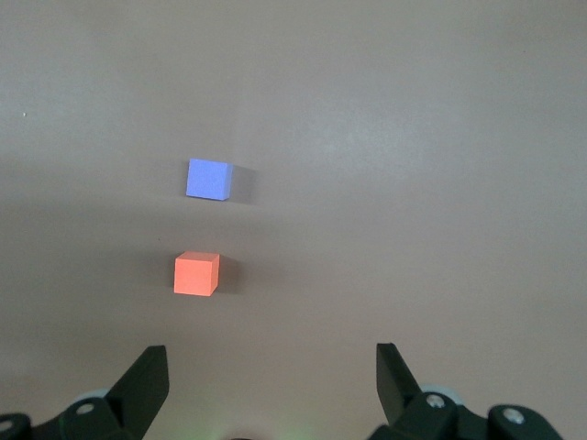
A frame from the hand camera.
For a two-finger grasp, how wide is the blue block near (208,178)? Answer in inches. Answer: 2.6 inches wide.
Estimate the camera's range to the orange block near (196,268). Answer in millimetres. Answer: Roughly 592 millimetres from the viewpoint.
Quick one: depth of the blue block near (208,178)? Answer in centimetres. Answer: The depth is 57.3 centimetres.
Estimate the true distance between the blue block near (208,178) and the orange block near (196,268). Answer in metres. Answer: Roughly 0.151 metres in a straight line.
